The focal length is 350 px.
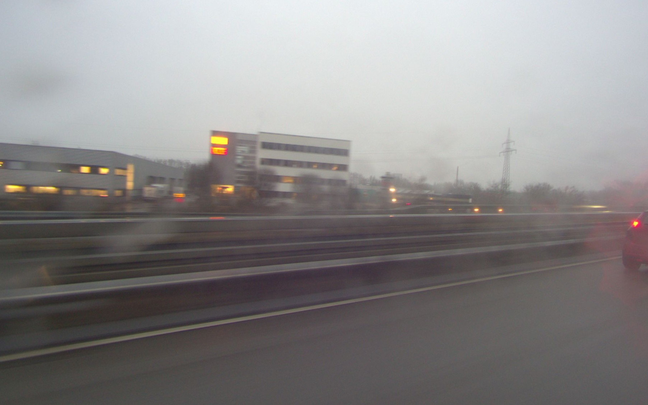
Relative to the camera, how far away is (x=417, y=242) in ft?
24.0

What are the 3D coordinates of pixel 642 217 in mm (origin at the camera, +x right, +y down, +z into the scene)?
(6059, 275, 6642)

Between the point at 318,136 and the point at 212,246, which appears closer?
the point at 212,246

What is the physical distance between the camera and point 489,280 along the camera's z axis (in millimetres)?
6534

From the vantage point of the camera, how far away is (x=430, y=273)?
6.85 m

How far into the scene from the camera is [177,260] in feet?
16.5

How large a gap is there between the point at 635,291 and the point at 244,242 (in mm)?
7192

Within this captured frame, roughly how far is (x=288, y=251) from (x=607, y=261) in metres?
6.40

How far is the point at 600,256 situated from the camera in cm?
707

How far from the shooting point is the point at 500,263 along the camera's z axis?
794cm

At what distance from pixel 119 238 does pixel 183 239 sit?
87 cm

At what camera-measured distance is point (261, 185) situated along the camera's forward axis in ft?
159

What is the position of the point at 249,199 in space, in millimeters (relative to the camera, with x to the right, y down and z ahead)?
(-6286, -260, 30214)

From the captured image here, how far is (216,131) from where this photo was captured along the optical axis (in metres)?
77.6

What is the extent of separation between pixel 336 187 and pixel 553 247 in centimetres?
2603

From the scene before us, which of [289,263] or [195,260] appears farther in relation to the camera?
[289,263]

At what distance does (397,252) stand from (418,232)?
29.0 inches

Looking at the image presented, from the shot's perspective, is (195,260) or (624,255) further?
(624,255)

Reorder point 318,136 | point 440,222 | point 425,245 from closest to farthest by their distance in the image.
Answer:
point 425,245 < point 440,222 < point 318,136

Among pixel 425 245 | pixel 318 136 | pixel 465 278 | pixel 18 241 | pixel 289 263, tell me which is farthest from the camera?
pixel 318 136

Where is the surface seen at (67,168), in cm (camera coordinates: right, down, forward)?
(-4332, -546, 6071)

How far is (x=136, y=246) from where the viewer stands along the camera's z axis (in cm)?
537

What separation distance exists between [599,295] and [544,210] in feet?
12.0
